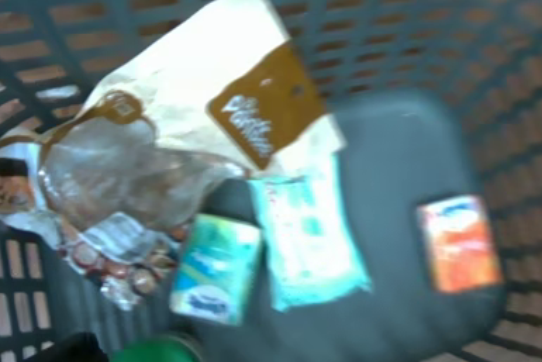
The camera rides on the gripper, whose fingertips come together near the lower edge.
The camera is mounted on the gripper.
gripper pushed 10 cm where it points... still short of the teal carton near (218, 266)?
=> yes
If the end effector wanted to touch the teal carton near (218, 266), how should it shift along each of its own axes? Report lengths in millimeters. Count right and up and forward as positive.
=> (-81, -123, 212)
